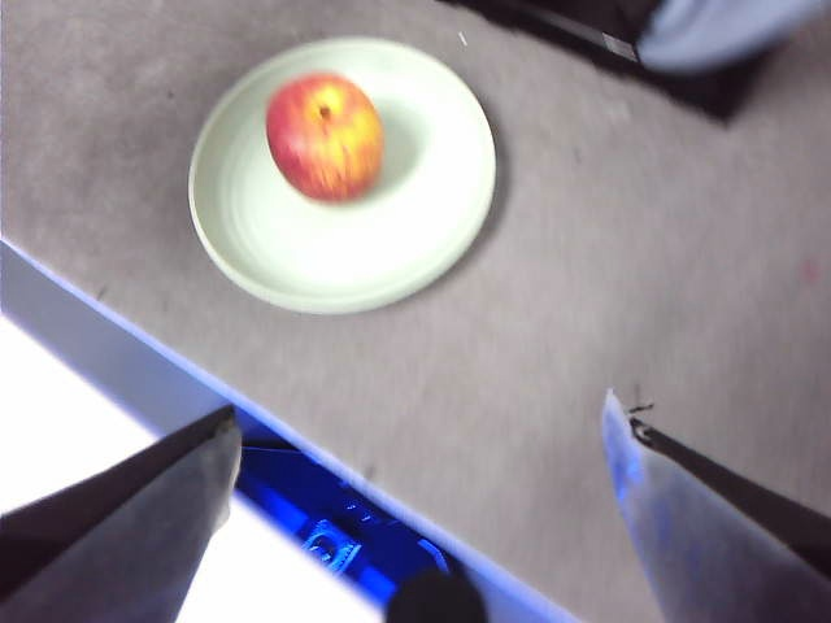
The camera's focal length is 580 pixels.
Q: Would a small leftward shift of the gripper, as seen by the wrist camera, take it away from or toward the apple at pixel column 325, row 130?
A: Toward
Q: In the camera's view, would moving the gripper a little to the right bring it sideways nearer to the apple at pixel column 325, row 130?
A: No
